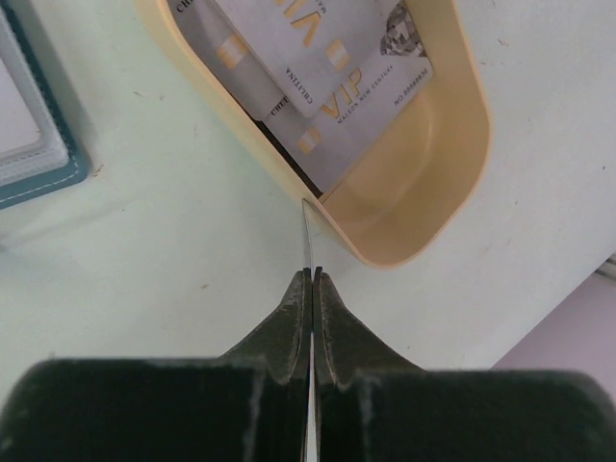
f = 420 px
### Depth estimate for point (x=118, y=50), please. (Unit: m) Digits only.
0.149

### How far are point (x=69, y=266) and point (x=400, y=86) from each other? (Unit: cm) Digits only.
16.8

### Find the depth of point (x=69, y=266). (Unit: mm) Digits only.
169

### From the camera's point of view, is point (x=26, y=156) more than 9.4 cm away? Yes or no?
yes

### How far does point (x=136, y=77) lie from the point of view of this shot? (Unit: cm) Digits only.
15.5

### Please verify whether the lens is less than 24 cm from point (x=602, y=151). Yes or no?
no

